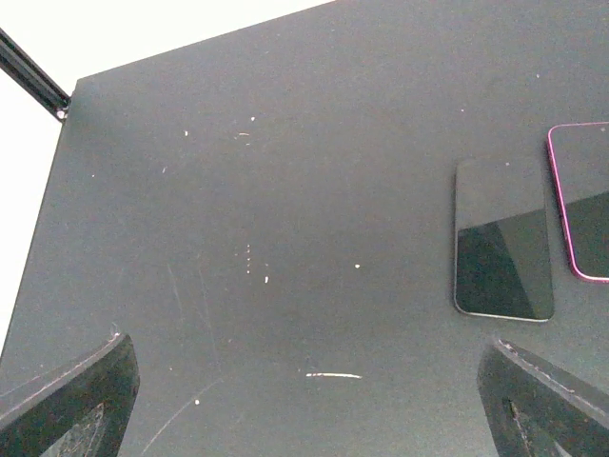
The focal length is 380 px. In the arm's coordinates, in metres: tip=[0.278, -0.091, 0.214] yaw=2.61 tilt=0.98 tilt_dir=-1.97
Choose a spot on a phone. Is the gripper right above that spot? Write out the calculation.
Phone: pixel (501, 249)
Spot straight below the gripper: (361, 415)
Error right in the image ≈ 0.120 m
Error up in the image ≈ 0.121 m
Image right, in the arm's axes = (cos(yaw), sin(yaw)) = (cos(2.61), sin(2.61)) = (-0.862, 0.507)
Image up, in the arm's axes = (-sin(yaw), cos(yaw)) = (-0.507, -0.862)
Move = error right × image right + error up × image up = 0.120 × (-0.862, 0.507) + 0.121 × (-0.507, -0.862) = (-0.165, -0.043) m
Goal = tip + move = (0.278, -0.091) + (-0.165, -0.043) = (0.113, -0.134) m
Distance to move = √((-0.165)² + (-0.043)²) = 0.171 m
Lined up (within 0.02 m)? 0.171 ≥ 0.02, so no
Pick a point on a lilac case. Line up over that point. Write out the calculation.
Lilac case: pixel (553, 156)
Spot straight below the gripper: (361, 415)
Error right in the image ≈ 0.181 m
Error up in the image ≈ 0.204 m
Image right, in the arm's axes = (cos(yaw), sin(yaw)) = (cos(2.61), sin(2.61)) = (-0.862, 0.507)
Image up, in the arm's axes = (-sin(yaw), cos(yaw)) = (-0.507, -0.862)
Move = error right × image right + error up × image up = 0.181 × (-0.862, 0.507) + 0.204 × (-0.507, -0.862) = (-0.259, -0.084) m
Goal = tip + move = (0.278, -0.091) + (-0.259, -0.084) = (0.019, -0.175) m
Distance to move = √((-0.259)² + (-0.084)²) = 0.272 m
Lined up before the move (within 0.02 m)? 0.272 ≥ 0.02, so no
